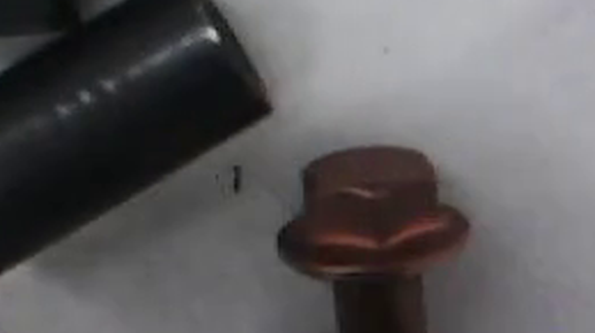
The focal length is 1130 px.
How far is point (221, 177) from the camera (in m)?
0.126
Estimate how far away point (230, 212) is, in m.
0.127
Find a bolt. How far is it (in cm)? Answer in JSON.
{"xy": [377, 235], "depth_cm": 11.0}
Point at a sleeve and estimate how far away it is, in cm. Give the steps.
Location: (74, 150)
Edges: (34, 51), (123, 201)
Apparent size = √((123 - 34)² + (201 - 51)²) = 174 px
True size ≈ 1.7 cm
Distance from the camera = focal length × true size / apparent size = 1130 × 1.7 / 174 = 11.0 cm
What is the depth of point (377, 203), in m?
0.111
